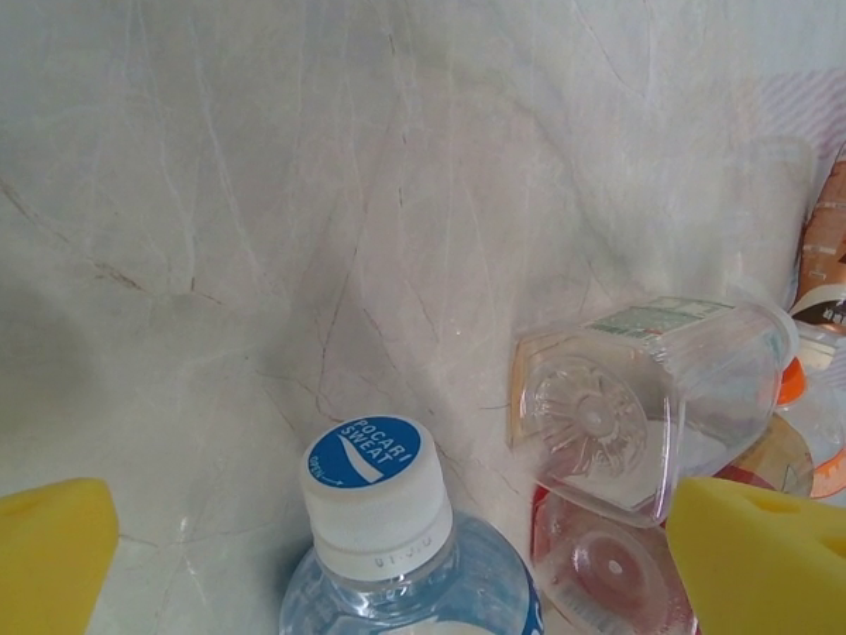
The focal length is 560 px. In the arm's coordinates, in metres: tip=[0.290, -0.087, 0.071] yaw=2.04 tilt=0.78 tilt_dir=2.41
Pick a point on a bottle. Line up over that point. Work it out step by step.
Bottle: pixel (640, 398)
Spot straight below the gripper: (237, 414)
Error right in the picture ≈ 0.100 m
Error up in the picture ≈ -0.008 m (measured parallel to the ground, though from here the point appears above the landing spot)
Picture right, in the arm's axes = (cos(yaw), sin(yaw)) = (cos(2.04), sin(2.04)) = (-0.452, 0.892)
Picture up, in the arm's axes = (-sin(yaw), cos(yaw)) = (-0.892, -0.452)
Move = error right × picture right + error up × picture up = 0.100 × (-0.452, 0.892) + (-0.008) × (-0.892, -0.452) = (-0.038, 0.093) m
Target = tip + move = (0.290, -0.087) + (-0.038, 0.093) = (0.252, 0.006) m
Length of the move = √((-0.038)² + 0.093²) = 0.100 m
Lined up before moving (within 0.02 m)? 0.100 ≥ 0.02, so no
